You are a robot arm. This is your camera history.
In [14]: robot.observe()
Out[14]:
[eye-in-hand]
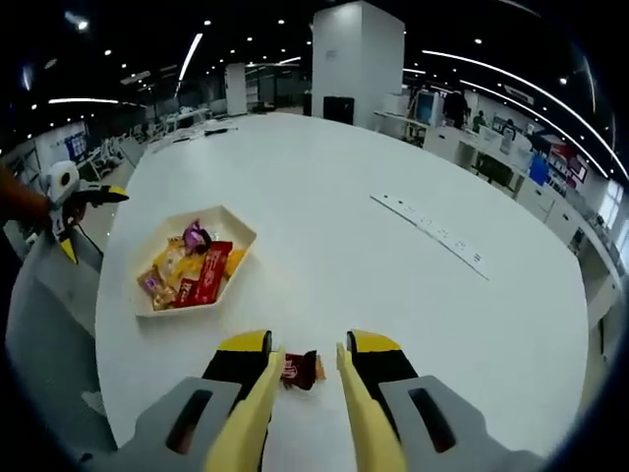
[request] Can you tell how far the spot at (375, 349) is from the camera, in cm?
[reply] 8.3 centimeters
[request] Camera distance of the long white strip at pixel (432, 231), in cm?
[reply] 34.1 centimeters
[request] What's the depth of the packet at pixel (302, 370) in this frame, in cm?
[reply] 15.3 centimeters
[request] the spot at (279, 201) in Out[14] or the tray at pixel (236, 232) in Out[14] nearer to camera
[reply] The tray at pixel (236, 232) in Out[14]
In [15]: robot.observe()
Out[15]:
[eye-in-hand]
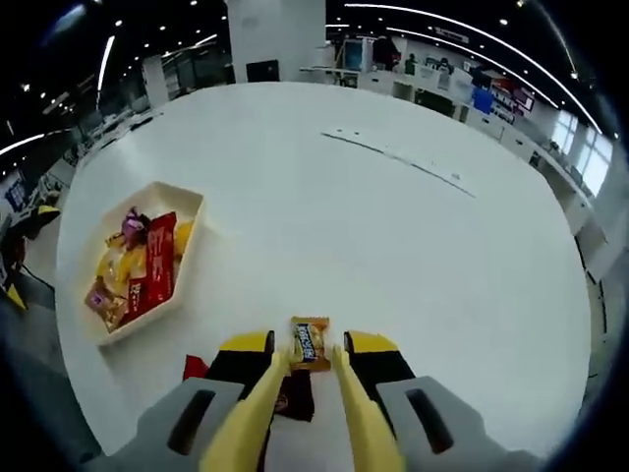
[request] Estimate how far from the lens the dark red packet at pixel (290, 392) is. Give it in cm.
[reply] 10.5 centimeters
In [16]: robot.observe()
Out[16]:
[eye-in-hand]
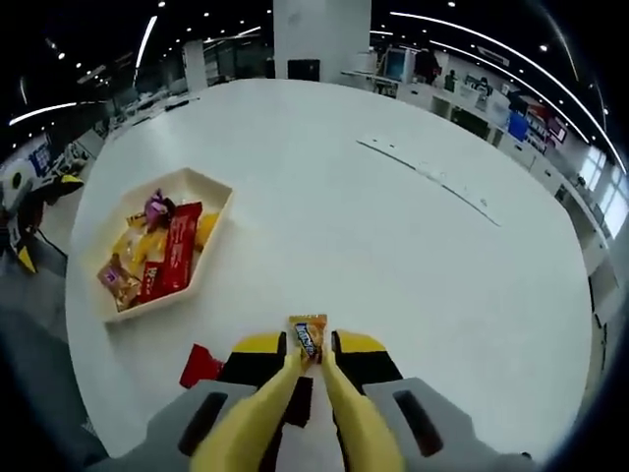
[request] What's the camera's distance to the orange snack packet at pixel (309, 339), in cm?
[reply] 13.0 centimeters
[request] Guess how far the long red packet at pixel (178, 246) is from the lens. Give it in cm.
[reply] 15.5 centimeters
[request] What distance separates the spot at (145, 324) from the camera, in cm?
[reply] 13.7 centimeters
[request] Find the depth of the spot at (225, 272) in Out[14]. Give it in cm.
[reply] 24.2 centimeters
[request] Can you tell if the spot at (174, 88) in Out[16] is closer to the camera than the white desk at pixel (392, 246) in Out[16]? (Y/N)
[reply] N
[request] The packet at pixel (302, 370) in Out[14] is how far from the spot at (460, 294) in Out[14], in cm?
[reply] 23.9 centimeters
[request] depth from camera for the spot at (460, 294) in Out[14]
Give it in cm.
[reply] 23.5 centimeters
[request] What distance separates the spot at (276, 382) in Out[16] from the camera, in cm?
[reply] 6.1 centimeters
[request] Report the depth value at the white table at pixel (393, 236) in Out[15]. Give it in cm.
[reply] 20.0 centimeters
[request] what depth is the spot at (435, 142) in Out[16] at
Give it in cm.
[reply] 40.2 centimeters
